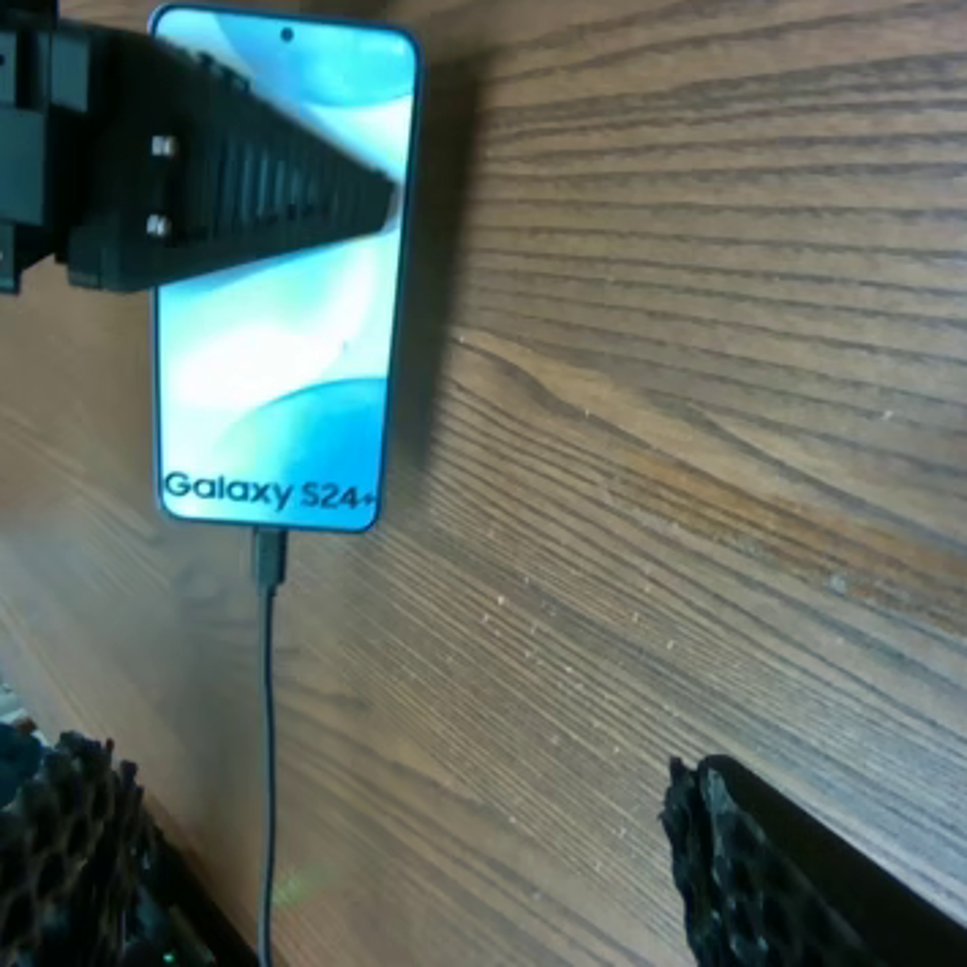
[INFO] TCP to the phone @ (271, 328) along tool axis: 19.2 centimetres
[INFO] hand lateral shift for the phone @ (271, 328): Left by 4.7 centimetres
